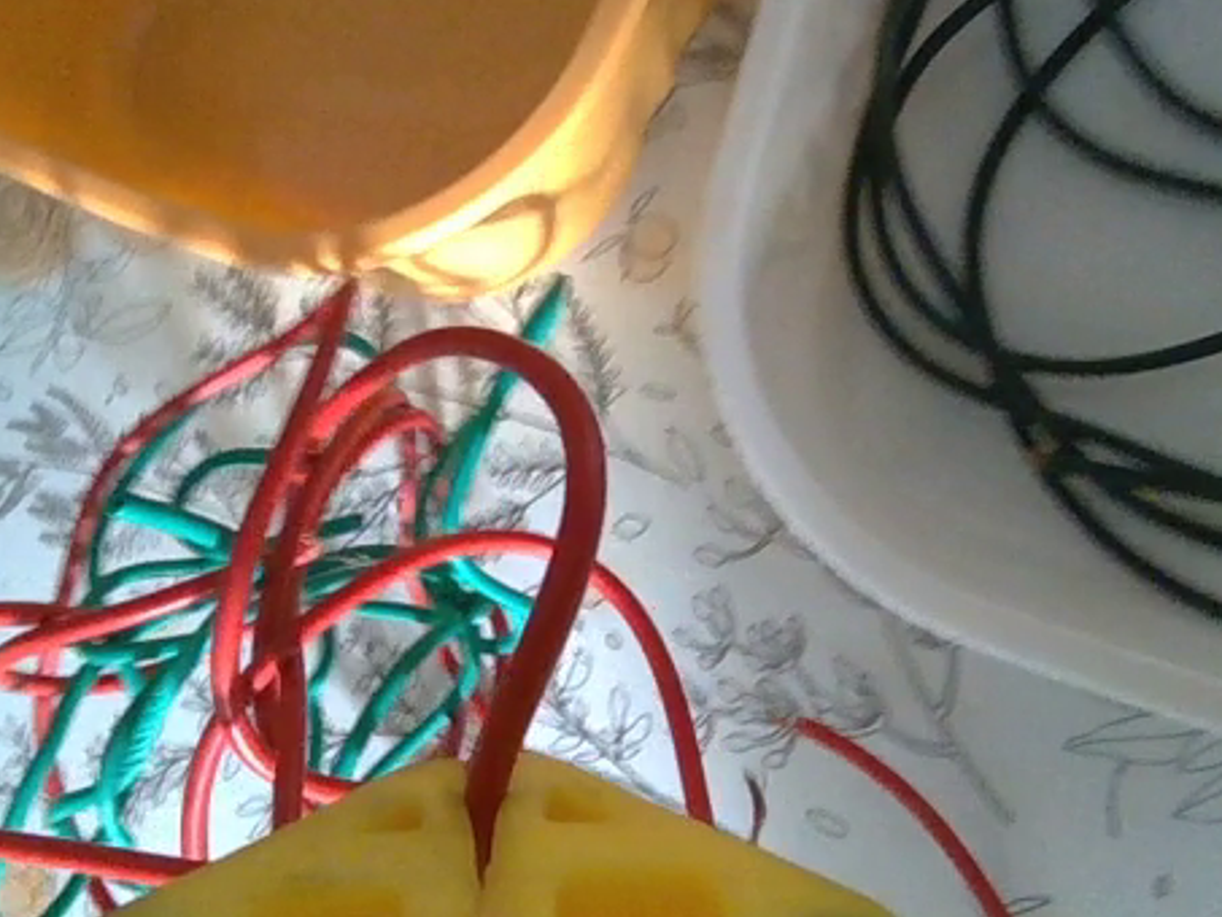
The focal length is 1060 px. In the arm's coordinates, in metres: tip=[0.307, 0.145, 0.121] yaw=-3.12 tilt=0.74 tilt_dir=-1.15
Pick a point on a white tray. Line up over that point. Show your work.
White tray: at (905, 484)
Going straight down, the gripper lands at: (667, 736)
Error right in the image: about 0.044 m
Error up in the image: about 0.042 m
Image right, in the arm's axes = (cos(yaw), sin(yaw)) = (cos(-3.12), sin(-3.12)) = (-1.000, -0.022)
Image up, in the arm's axes = (-sin(yaw), cos(yaw)) = (0.022, -1.000)
Move = error right * image right + error up * image up = 0.044 * (-1.000, -0.022) + 0.042 * (0.022, -1.000) = (-0.043, -0.043) m
New position = tip + move = (0.307, 0.145) + (-0.043, -0.043) = (0.264, 0.102) m
Distance to move = sqrt((-0.043)^2 + (-0.043)^2) = 0.061 m
Already lined up (within 0.02 m)? 0.061 >= 0.02, so no
